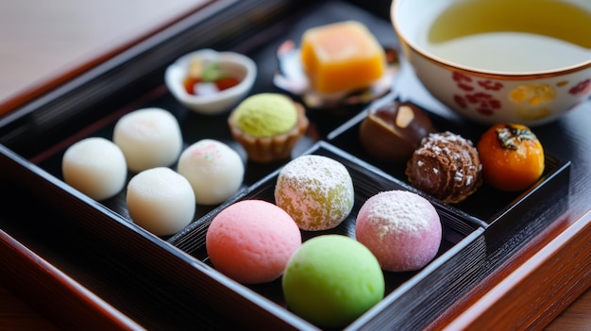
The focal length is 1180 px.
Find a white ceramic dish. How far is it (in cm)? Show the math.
Position in the image: (220, 97)
Edge pixels: (167, 86), (256, 75)
Span in the image = sqrt((256 - 167)^2 + (86 - 75)^2) = 90 px
True span ≈ 5.0 cm
Distance from the camera = focal length * true span / span in the image = 1180 * 5.0 / 90 = 65.6 cm
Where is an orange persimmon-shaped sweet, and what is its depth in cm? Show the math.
Position in the image: (511, 157)
Edge pixels: (493, 125), (527, 187)
Span in the image = sqrt((527 - 493)^2 + (187 - 125)^2) = 71 px
True span ≈ 3.4 cm
Distance from the camera = focal length * true span / span in the image = 1180 * 3.4 / 71 = 56.5 cm
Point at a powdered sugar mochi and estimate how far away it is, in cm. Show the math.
Position in the image: (399, 230)
Edge pixels: (362, 206), (436, 254)
Span in the image = sqrt((436 - 362)^2 + (254 - 206)^2) = 88 px
True span ≈ 4.0 cm
Distance from the camera = focal length * true span / span in the image = 1180 * 4.0 / 88 = 53.6 cm
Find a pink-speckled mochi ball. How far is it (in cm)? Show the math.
Position in the image: (252, 241)
Edge pixels: (206, 247), (300, 234)
Span in the image = sqrt((300 - 206)^2 + (247 - 234)^2) = 95 px
True span ≈ 4.2 cm
Distance from the camera = focal length * true span / span in the image = 1180 * 4.2 / 95 = 52.2 cm
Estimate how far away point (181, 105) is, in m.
0.66
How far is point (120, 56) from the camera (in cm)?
65.5
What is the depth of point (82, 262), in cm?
55.5
